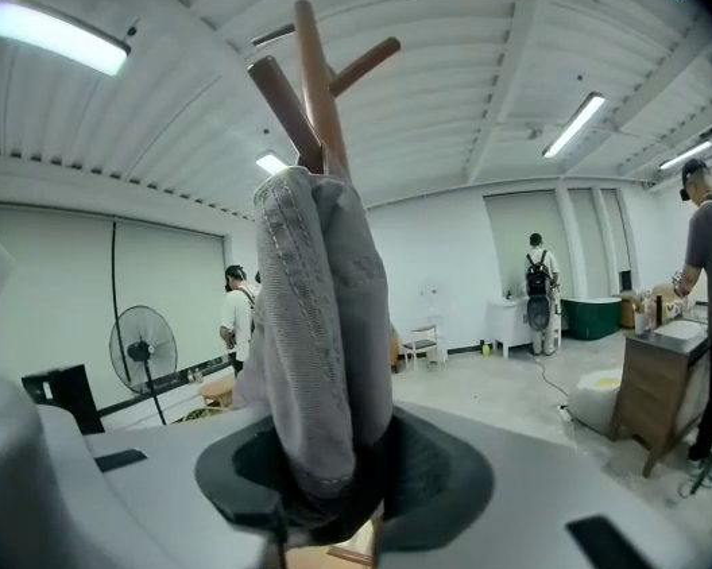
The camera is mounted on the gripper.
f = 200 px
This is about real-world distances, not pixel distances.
The distance separating point column 499, row 279 and point column 445, row 266 is roughly 1.03 metres.
Point column 460, row 205 is at a depth of 3.48 metres.
The distance from point column 460, row 180 to point column 401, row 351 is 3.31 metres.
As the crow flies, point column 417, row 196 to point column 536, row 294 is 2.64 metres.
Point column 499, row 279 appears at a camera distance of 3.31 metres.
The distance between the camera and point column 417, row 196 comes out to 3.69 metres.
Between point column 536, row 294 and point column 401, row 351, the one that comes first in depth is point column 536, row 294.
